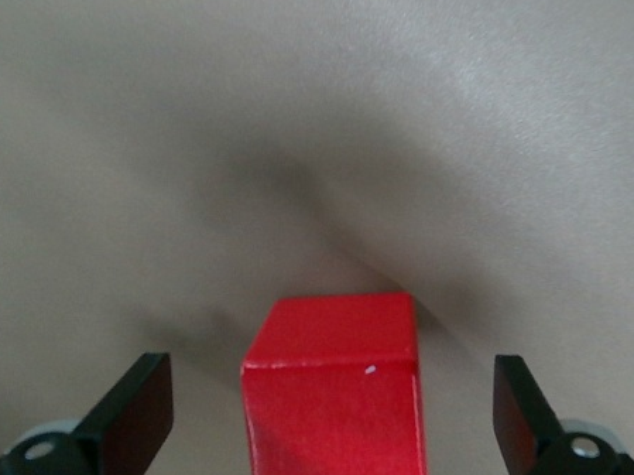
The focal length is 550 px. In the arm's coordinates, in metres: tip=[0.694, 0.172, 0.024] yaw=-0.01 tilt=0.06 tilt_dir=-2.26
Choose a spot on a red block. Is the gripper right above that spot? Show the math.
Red block: pixel (331, 380)
Where the gripper would land: (334, 367)
Gap right in the picture ≈ 0.000 m
Gap up in the picture ≈ 0.004 m
Picture right, in the arm's axes = (cos(yaw), sin(yaw)) = (cos(-0.01), sin(-0.01)) = (1.000, -0.010)
Picture up, in the arm's axes = (-sin(yaw), cos(yaw)) = (0.010, 1.000)
Move = gap right * picture right + gap up * picture up = 0.000 * (1.000, -0.010) + 0.004 * (0.010, 1.000) = (0.000, 0.004) m
New position = tip + move = (0.694, 0.172) + (0.000, 0.004) = (0.694, 0.176) m
Length of the move = sqrt(0.000^2 + 0.004^2) = 0.004 m
Lined up (within 0.02 m)? 0.004 < 0.02, so yes
